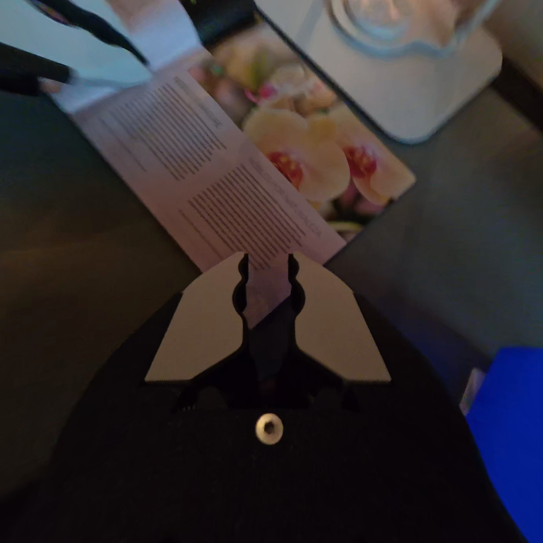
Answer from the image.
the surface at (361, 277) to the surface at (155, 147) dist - 17.2 cm
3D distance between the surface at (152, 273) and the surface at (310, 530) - 14.1 cm
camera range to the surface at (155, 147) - 16.2 cm
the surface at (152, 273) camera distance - 14.5 cm
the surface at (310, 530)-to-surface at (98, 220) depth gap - 11.0 cm
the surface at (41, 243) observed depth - 14.1 cm
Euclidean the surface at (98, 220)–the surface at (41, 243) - 3.4 cm
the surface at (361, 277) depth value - 16.1 cm
